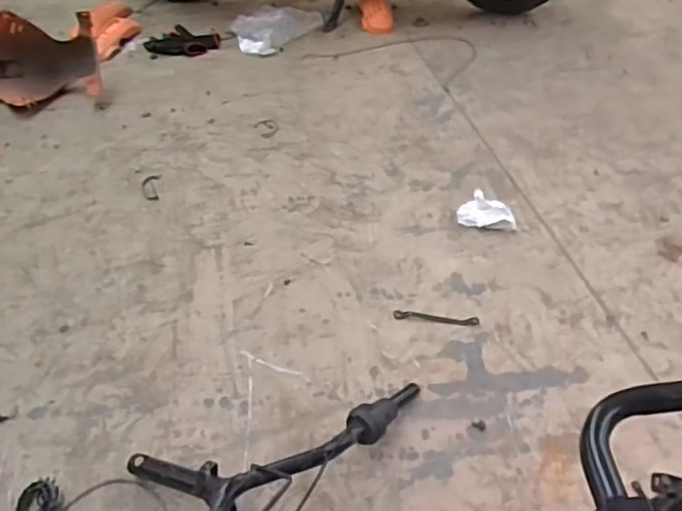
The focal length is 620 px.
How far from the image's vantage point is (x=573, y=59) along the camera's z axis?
1.721 metres

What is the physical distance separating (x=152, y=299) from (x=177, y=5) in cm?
146.1

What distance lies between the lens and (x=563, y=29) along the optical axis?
6.101 ft

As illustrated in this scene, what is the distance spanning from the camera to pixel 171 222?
4.084ft

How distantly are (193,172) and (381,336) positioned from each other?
631mm

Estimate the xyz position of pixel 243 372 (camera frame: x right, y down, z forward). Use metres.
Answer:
(-0.152, 0.180, 0.961)

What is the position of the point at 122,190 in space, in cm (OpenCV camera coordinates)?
(-47.5, -14.1, 133.8)

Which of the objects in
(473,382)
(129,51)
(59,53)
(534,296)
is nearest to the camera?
(473,382)

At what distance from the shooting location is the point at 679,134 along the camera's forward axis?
1410 millimetres

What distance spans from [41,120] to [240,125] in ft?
1.752

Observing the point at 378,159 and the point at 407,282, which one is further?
the point at 378,159

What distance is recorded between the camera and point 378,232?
119.7cm

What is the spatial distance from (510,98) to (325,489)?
110.2 centimetres

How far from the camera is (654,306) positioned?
1.031 meters

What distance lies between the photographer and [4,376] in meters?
0.950

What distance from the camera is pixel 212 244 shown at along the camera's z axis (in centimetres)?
118.2

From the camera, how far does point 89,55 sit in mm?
1669

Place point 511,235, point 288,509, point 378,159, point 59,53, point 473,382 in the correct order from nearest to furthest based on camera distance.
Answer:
point 288,509 < point 473,382 < point 511,235 < point 378,159 < point 59,53

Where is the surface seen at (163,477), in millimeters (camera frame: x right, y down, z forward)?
(-222, 277, 772)

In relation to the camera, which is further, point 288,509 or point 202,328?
point 202,328

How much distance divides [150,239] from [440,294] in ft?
1.858

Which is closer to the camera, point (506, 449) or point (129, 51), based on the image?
point (506, 449)

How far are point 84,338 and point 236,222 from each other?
368 millimetres
